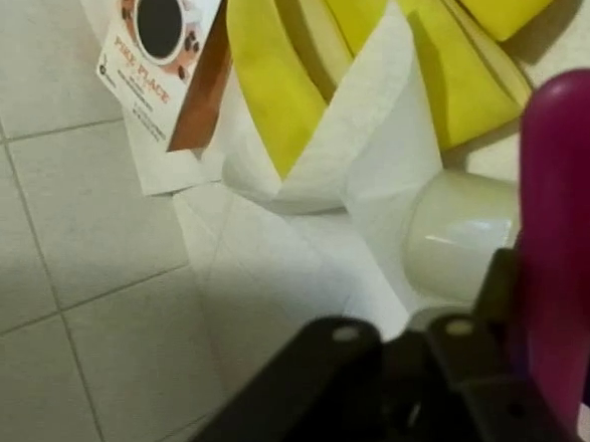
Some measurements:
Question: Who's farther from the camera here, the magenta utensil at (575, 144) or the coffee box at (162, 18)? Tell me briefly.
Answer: The coffee box sits farther back.

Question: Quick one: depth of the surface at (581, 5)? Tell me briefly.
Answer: 27.0 cm or so.

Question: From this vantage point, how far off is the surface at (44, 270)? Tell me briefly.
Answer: Roughly 48.6 cm.

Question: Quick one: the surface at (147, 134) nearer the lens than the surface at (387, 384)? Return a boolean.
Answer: False

